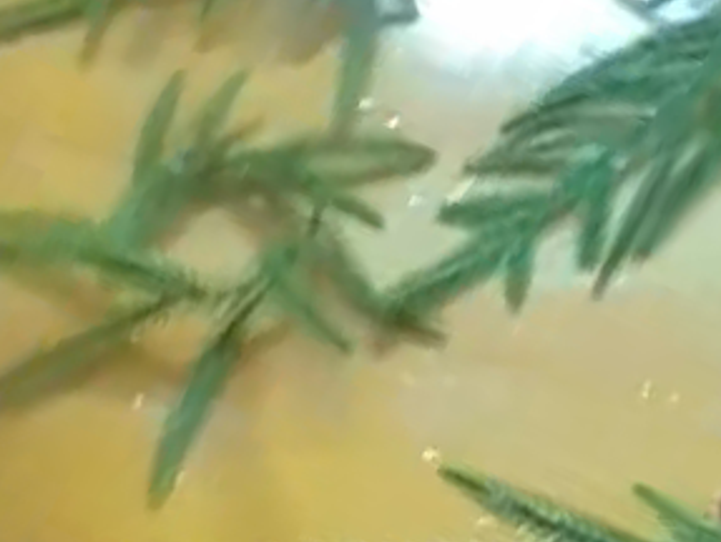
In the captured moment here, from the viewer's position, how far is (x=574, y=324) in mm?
455

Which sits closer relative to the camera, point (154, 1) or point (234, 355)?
point (234, 355)

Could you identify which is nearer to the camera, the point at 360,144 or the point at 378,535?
the point at 378,535

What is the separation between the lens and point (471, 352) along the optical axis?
1.484 ft

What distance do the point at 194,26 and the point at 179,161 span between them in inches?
2.17

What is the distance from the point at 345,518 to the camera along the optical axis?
43.4cm

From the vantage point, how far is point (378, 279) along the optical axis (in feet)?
1.48

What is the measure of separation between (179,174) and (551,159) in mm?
119

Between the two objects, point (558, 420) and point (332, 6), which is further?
point (332, 6)

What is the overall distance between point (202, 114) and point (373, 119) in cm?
5.7

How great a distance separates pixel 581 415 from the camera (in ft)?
1.45

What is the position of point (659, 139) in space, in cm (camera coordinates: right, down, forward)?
(9.7, -4.3, 47.5)

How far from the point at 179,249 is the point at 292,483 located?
3.20 inches

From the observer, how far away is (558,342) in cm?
45.2

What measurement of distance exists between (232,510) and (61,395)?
0.206 feet

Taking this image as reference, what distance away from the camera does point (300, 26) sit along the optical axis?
19.47 inches

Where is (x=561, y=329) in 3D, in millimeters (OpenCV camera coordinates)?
(62, 18, 454)

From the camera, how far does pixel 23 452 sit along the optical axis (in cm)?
43.8

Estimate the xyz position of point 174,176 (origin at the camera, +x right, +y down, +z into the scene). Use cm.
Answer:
(-5.9, -3.0, 46.5)

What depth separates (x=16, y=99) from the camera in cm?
49.0

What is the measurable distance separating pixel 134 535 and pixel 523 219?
0.15 metres
